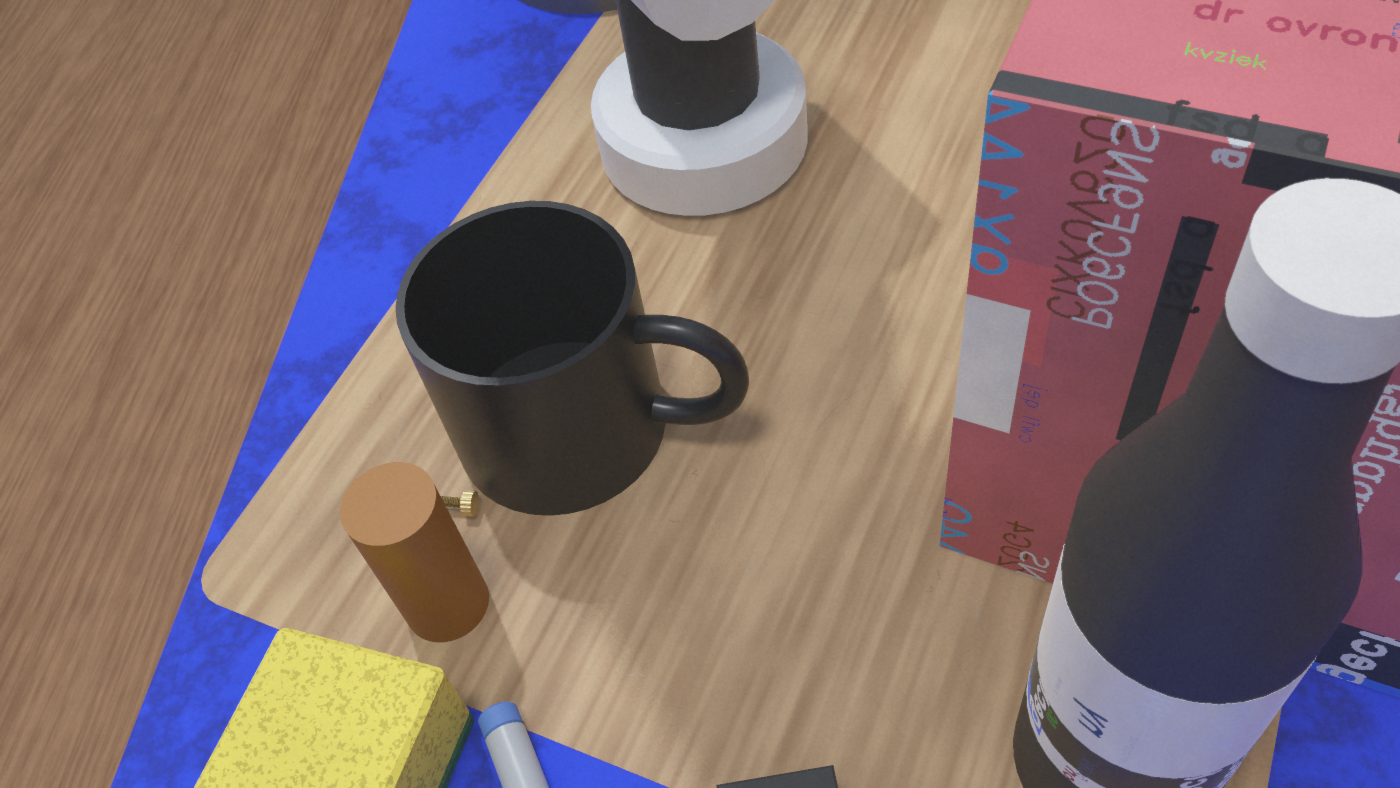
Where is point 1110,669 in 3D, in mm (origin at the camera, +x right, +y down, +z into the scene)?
(94, 63, 282)

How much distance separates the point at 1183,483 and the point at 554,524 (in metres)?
0.261

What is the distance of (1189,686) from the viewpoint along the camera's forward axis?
0.880 feet

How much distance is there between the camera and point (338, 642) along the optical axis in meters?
0.390

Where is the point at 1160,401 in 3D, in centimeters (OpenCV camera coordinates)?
(12.1, 0.2, 32.3)

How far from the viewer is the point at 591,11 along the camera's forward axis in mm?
631

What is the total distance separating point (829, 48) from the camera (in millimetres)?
596

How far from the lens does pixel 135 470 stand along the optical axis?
162.2 centimetres

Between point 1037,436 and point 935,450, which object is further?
point 935,450

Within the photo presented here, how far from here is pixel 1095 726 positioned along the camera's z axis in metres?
0.307

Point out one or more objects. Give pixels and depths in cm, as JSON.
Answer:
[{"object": "mug", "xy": [535, 319], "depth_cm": 48.5}, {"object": "bolt", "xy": [464, 502], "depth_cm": 45.2}]

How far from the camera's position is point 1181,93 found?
262 millimetres

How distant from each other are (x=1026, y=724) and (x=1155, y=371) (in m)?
0.113

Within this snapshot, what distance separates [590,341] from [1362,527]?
283 millimetres

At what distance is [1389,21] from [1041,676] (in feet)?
0.583

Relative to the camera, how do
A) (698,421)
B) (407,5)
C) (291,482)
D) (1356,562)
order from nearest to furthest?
(1356,562) < (698,421) < (291,482) < (407,5)

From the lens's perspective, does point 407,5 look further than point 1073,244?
Yes

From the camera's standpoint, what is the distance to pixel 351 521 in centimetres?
38.0
